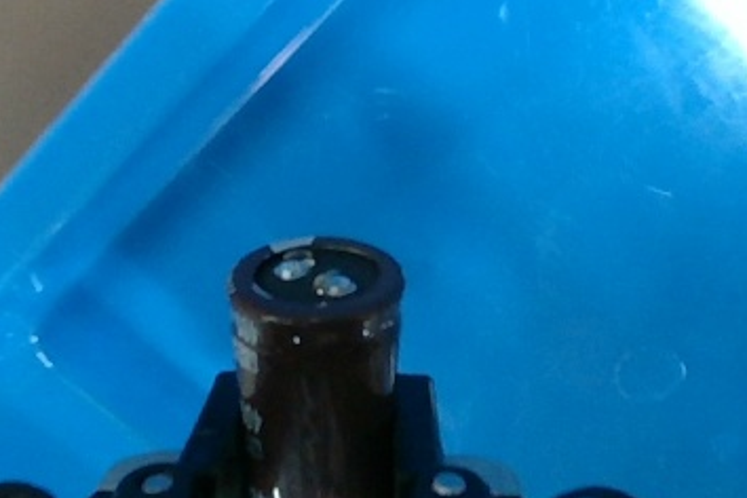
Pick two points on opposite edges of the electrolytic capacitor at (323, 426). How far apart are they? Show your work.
True span ~ 2.4 cm
Endpoints: (245, 426), (391, 426)
Span in pixels = 391 - 245 = 146 px
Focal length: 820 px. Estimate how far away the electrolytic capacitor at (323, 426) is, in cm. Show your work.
Depth = focal length * true span / span in pixels = 820 * 2.4 / 146 = 13.5 cm
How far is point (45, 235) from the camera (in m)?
0.156
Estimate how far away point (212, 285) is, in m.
0.191
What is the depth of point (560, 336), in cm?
18.7
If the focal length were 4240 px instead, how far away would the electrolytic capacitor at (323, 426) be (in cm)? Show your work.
Depth = focal length * true span / span in pixels = 4240 * 2.4 / 146 = 69.7 cm
